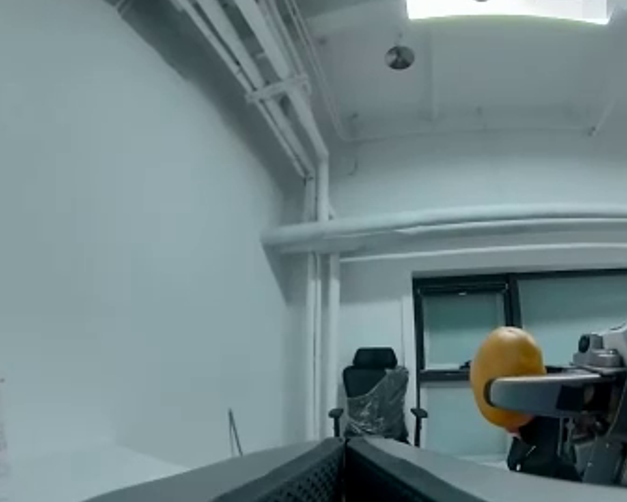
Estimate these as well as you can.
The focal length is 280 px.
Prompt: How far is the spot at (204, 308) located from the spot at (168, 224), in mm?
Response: Just about 534 mm.

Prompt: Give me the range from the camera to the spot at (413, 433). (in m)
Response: It's 1.885 m away.

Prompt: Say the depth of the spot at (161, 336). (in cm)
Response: It's roughly 131.0 cm from the lens.

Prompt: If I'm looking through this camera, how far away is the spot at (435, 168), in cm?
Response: The depth is 254.4 cm.

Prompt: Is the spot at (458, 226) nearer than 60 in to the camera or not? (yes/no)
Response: no

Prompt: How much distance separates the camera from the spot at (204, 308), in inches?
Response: Close to 64.8 in.

